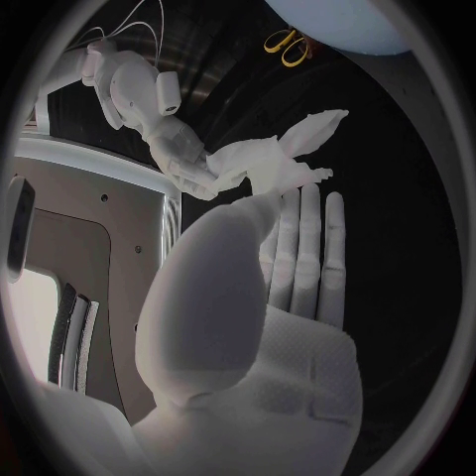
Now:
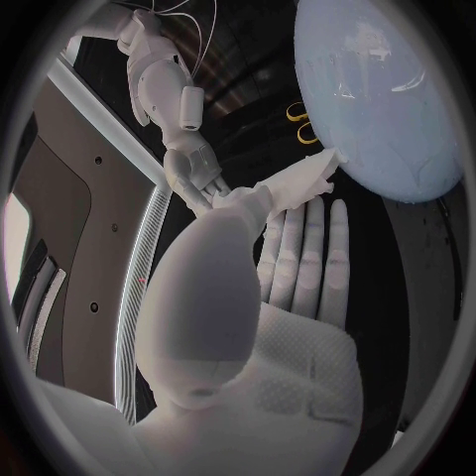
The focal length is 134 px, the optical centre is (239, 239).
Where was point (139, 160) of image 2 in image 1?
[141, 178]
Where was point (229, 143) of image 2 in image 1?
[221, 120]
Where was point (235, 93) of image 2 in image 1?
[209, 73]
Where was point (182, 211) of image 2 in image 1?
[196, 204]
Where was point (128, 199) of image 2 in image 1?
[142, 218]
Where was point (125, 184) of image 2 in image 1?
[135, 206]
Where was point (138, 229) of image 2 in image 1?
[159, 240]
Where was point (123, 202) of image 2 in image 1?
[138, 223]
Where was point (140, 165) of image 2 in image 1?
[143, 182]
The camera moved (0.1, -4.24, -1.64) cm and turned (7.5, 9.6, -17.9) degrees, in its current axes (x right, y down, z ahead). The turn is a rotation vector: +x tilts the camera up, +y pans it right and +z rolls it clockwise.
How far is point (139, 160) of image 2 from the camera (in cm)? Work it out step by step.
Match in image 1: (141, 178)
Lens distortion: too large to triangulate
Depth by eye ≈ 111.8 cm
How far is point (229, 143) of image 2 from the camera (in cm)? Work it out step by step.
Match in image 1: (221, 120)
Lens distortion: too large to triangulate
Depth by eye ≈ 108.0 cm
